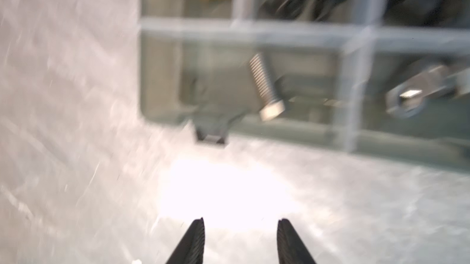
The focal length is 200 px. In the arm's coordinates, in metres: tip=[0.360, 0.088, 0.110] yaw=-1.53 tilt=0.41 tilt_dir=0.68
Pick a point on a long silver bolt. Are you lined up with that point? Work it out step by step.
Long silver bolt: at (273, 105)
Going straight down, the gripper lands at: (264, 158)
Gap right in the picture ≈ 0.010 m
Gap up in the picture ≈ 0.050 m
Picture right, in the arm's axes = (cos(yaw), sin(yaw)) = (cos(-1.53), sin(-1.53)) = (0.041, -0.999)
Picture up, in the arm's axes = (-sin(yaw), cos(yaw)) = (0.999, 0.041)
Move = gap right × picture right + gap up × picture up = 0.010 × (0.041, -0.999) + 0.050 × (0.999, 0.041) = (0.050, -0.008) m
Target = tip + move = (0.360, 0.088) + (0.050, -0.008) = (0.410, 0.080) m
Distance to move = √(0.050² + (-0.008)²) = 0.051 m
Lined up (within 0.02 m)? 0.051 ≥ 0.02, so no
